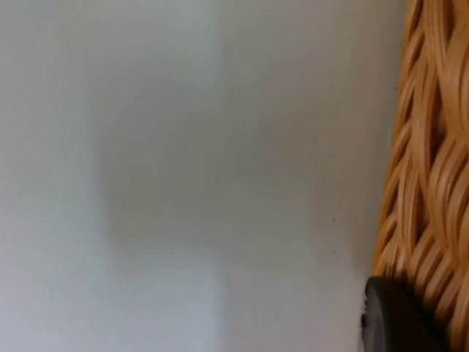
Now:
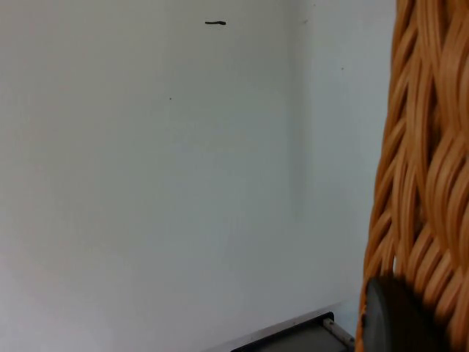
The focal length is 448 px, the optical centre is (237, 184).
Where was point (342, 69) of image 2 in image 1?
out of view
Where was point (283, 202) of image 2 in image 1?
out of view
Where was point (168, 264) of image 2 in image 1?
out of view
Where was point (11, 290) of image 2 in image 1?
out of view
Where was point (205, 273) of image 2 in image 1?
out of view
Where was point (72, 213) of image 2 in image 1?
out of view
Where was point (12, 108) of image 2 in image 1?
out of view
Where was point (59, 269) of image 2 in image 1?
out of view
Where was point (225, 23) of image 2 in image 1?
out of view
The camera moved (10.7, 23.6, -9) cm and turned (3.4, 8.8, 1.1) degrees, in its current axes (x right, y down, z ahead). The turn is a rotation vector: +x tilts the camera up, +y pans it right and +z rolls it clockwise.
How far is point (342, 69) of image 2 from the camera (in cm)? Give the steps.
In image 1: out of view, so can't triangulate
Depth by eye ≈ 34.6 cm
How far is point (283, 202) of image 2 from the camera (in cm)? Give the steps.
In image 1: out of view, so can't triangulate
Depth by eye ≈ 35.2 cm
